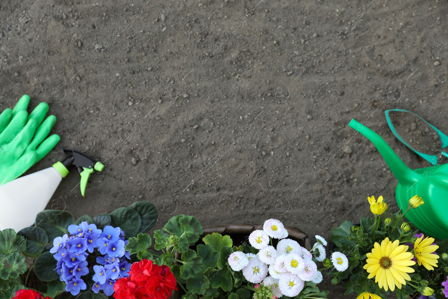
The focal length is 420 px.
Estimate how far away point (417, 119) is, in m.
0.89
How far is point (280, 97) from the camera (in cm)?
89.6
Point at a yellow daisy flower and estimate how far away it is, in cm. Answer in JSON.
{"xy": [389, 264], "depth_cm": 58.1}
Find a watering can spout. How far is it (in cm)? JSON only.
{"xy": [388, 155], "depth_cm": 72.9}
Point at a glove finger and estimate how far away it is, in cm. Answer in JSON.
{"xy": [23, 138], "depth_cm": 85.6}
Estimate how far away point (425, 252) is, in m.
0.59
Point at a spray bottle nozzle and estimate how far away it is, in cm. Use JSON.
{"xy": [80, 165], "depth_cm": 87.6}
